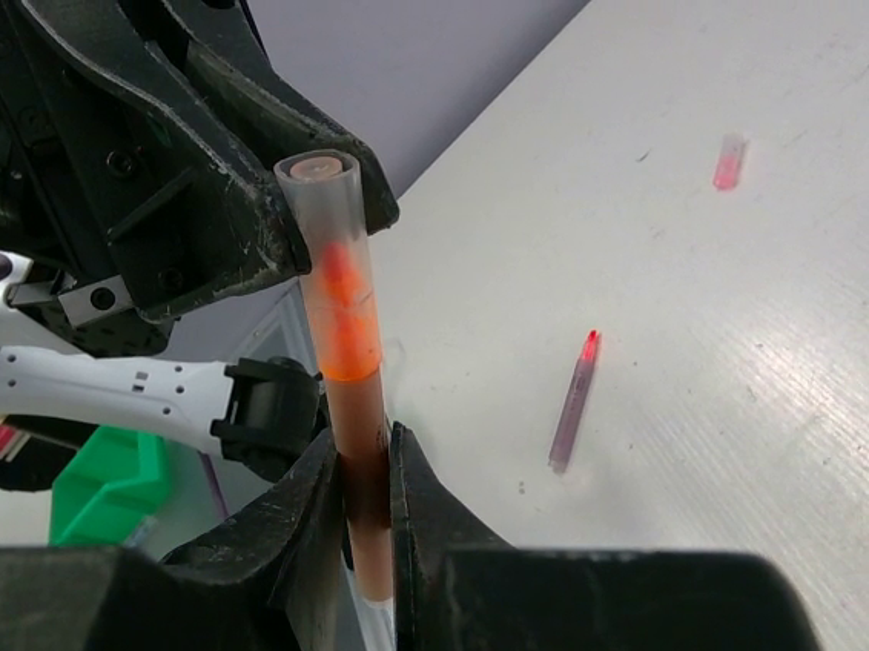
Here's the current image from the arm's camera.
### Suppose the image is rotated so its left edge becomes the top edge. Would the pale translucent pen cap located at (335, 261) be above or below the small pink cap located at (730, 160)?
Above.

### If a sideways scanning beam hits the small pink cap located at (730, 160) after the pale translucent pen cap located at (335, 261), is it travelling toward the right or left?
Right.

